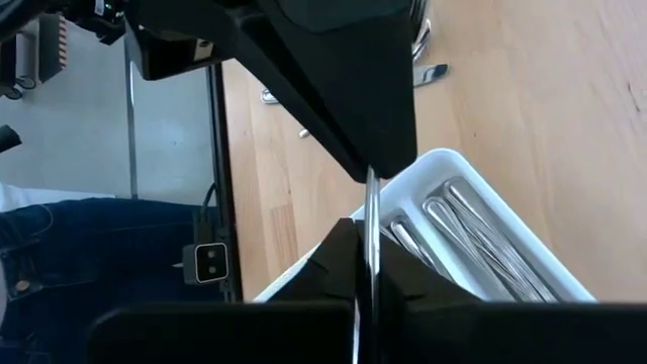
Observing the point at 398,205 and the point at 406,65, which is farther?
the point at 398,205

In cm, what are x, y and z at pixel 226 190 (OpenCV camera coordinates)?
(-12.5, 1.2, 43.2)

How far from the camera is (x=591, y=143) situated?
0.24 metres

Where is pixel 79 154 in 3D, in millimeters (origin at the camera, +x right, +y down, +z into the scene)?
(-1805, -200, 2421)

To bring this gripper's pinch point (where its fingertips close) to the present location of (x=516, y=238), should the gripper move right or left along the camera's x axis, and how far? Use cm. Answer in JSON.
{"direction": "right", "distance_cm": 13.6}

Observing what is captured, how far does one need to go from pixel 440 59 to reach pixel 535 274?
0.20 meters

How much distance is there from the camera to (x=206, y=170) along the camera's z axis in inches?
69.73

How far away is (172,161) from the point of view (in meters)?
1.95

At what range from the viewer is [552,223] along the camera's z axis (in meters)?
0.25

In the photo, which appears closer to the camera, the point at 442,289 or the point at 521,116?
the point at 442,289

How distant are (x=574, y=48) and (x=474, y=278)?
0.19m

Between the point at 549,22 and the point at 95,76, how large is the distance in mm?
3052

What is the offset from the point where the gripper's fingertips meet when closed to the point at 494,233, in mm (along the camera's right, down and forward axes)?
(124, 22, 146)

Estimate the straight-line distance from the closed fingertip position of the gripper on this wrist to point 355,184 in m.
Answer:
0.23

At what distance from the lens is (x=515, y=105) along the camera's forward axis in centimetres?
26.6

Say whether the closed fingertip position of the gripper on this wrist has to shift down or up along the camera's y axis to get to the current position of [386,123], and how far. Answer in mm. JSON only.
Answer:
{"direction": "up", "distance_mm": 32}

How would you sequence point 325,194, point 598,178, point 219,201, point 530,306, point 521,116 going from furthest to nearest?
point 219,201 → point 325,194 → point 521,116 → point 598,178 → point 530,306

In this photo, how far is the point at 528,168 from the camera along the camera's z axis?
10.16 inches

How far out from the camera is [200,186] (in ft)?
5.89

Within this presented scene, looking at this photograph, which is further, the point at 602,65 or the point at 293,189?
the point at 293,189

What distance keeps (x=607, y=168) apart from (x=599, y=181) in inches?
0.40

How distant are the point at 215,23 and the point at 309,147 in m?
0.28

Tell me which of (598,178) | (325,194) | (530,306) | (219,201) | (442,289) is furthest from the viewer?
(219,201)

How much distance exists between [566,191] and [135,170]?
94.22 inches

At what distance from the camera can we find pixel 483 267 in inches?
10.08

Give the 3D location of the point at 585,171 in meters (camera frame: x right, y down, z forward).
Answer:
(0.193, -0.007, 0.239)

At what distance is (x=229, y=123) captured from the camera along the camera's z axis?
0.45 m
